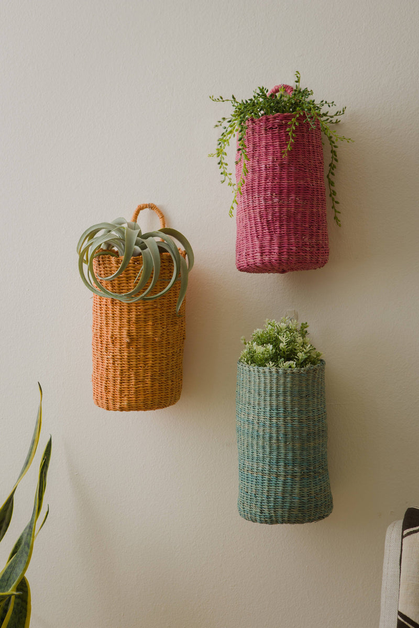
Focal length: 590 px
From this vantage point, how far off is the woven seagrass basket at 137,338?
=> 97.5 cm
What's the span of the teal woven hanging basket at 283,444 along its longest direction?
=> 24.6 cm
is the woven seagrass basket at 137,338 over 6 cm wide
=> yep
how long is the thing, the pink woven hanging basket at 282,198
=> 30.0 cm
